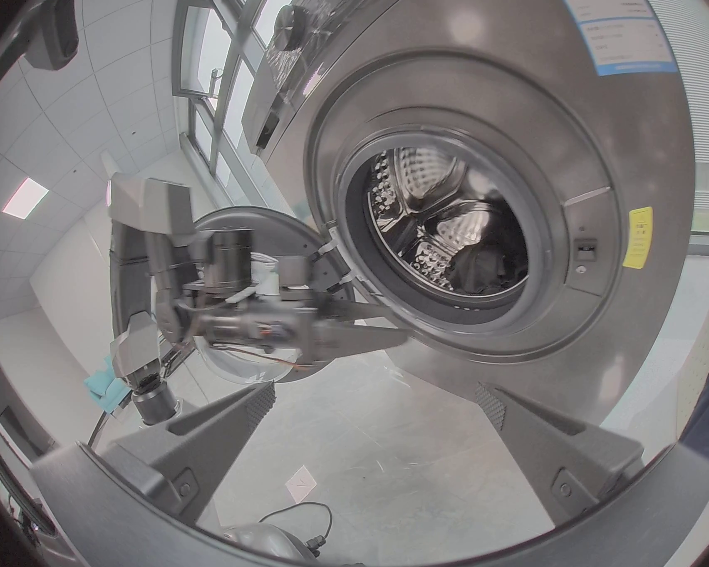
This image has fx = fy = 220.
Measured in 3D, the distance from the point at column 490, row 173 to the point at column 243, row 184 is 2891 millimeters.
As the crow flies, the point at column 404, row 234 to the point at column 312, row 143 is 361 millimeters.
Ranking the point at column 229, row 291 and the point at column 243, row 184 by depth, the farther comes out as the point at column 243, row 184.
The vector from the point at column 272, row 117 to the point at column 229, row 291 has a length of 286 millimeters.
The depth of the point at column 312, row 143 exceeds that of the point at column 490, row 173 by 127 millimeters.
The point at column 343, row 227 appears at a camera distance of 369 millimeters.
